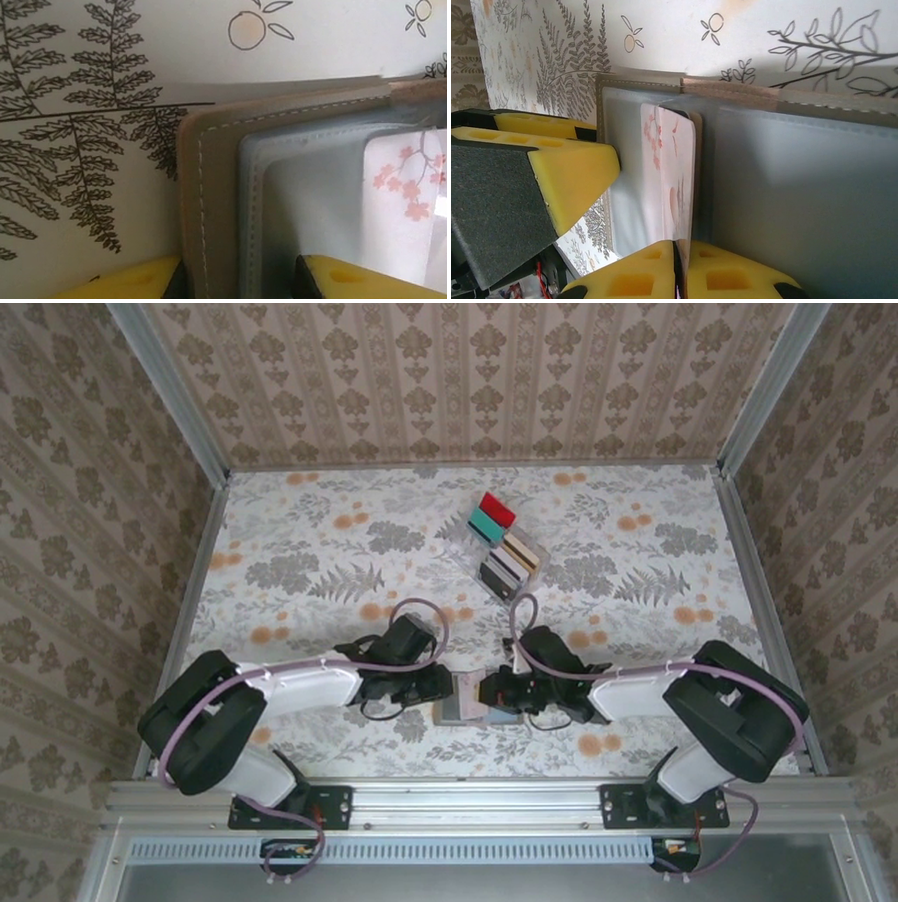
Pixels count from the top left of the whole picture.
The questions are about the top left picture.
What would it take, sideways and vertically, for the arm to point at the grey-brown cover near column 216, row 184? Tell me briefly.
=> You'd go 0.6 cm left and 2.4 cm up.
